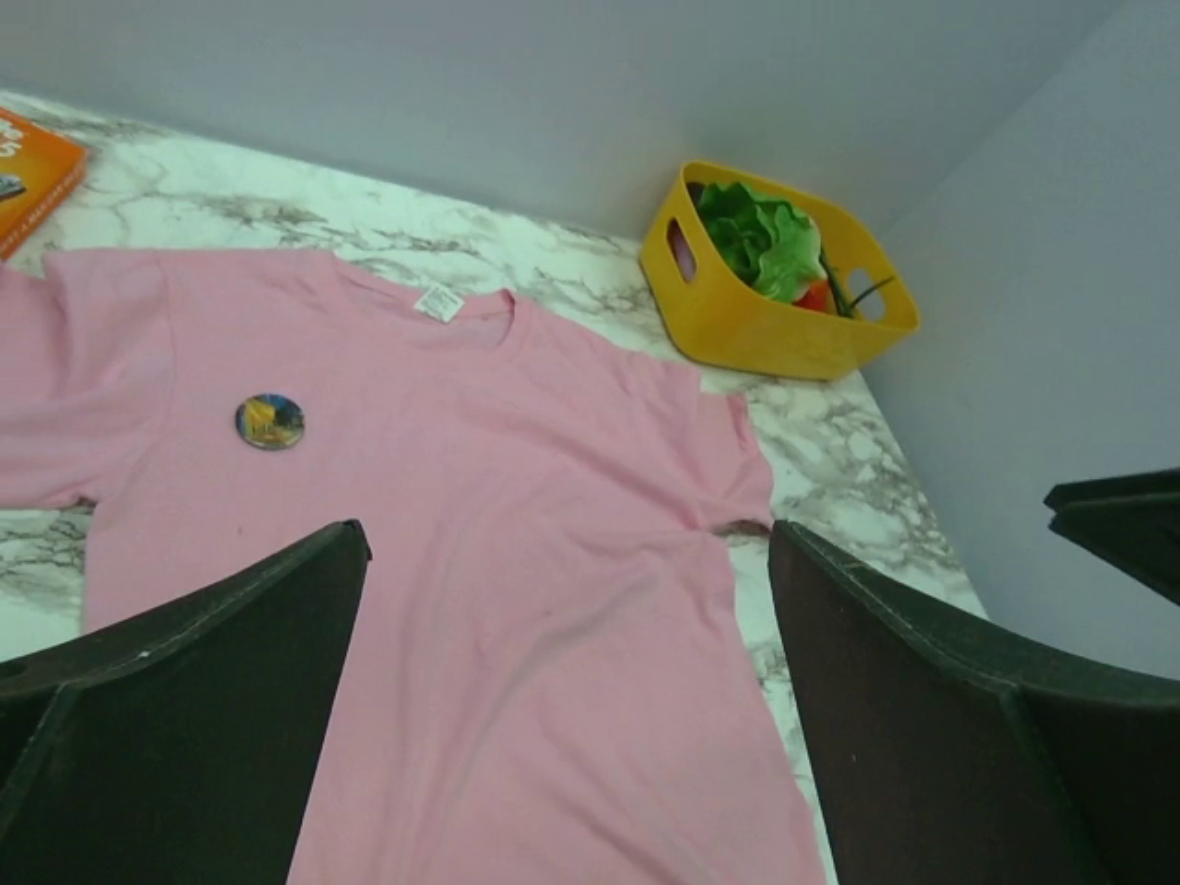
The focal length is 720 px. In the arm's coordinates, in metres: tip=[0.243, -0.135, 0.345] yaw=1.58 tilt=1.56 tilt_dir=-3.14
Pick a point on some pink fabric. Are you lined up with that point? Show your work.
Pink fabric: pixel (550, 718)
Spot straight below the gripper: (281, 836)
Gap right in the picture: about 0.150 m
Gap up in the picture: about 0.086 m
Picture right, in the arm's axes = (cos(yaw), sin(yaw)) = (cos(1.58), sin(1.58)) = (-0.009, 1.000)
Picture up, in the arm's axes = (-sin(yaw), cos(yaw)) = (-1.000, -0.009)
Move = gap right * picture right + gap up * picture up = 0.150 * (-0.009, 1.000) + 0.086 * (-1.000, -0.009) = (-0.087, 0.149) m
Target = tip + move = (0.243, -0.135) + (-0.087, 0.149) = (0.156, 0.014) m
Distance to move = sqrt((-0.087)^2 + 0.149^2) = 0.173 m
Lined up (within 0.02 m)? 0.173 >= 0.02, so no
